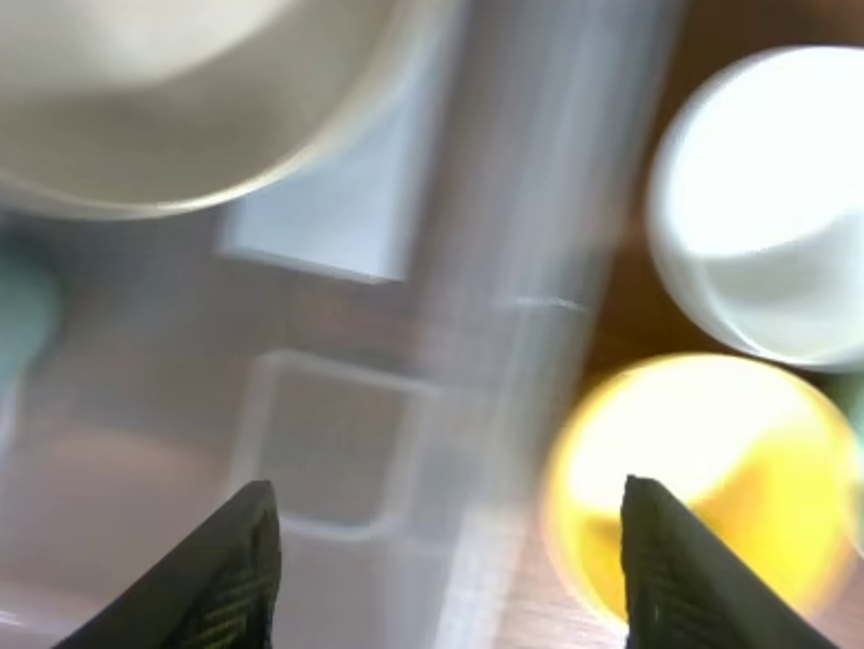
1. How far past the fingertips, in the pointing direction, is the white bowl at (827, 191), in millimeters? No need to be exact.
227 millimetres
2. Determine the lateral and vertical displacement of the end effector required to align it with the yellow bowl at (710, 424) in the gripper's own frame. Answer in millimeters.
122 millimetres right; 130 millimetres down
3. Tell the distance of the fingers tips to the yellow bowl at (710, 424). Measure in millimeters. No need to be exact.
261 millimetres
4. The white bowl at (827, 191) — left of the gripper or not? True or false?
false
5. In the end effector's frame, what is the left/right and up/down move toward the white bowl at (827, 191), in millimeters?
171 millimetres right; 33 millimetres down
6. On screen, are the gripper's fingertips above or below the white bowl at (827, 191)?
below
